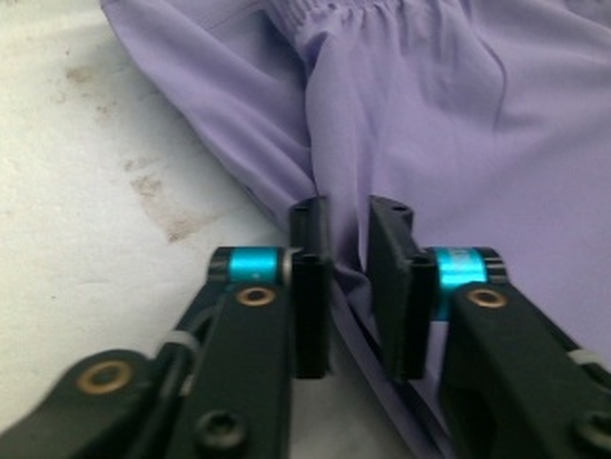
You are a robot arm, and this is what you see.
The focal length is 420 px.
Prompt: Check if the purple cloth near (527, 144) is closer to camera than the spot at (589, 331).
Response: No

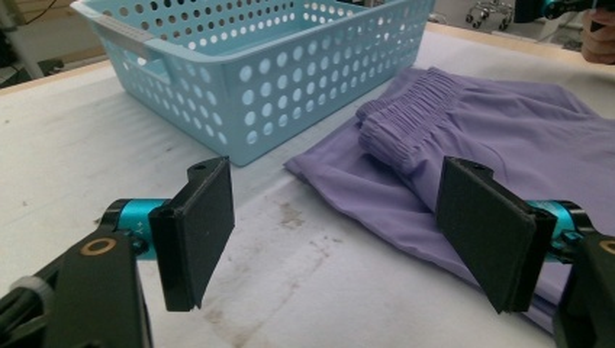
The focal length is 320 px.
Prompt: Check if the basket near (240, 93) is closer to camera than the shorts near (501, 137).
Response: Yes

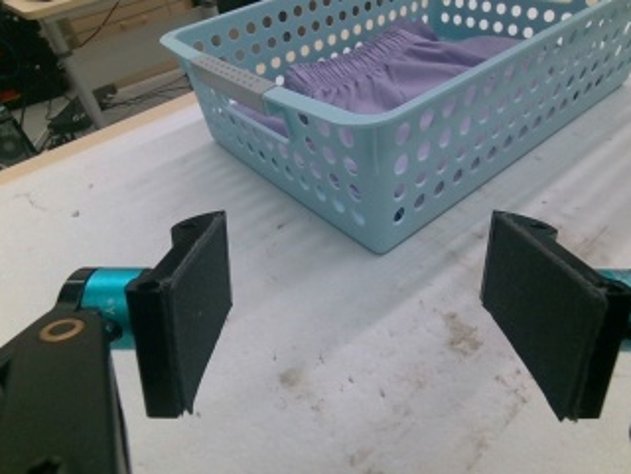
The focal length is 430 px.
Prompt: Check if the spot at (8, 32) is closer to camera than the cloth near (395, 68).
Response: No

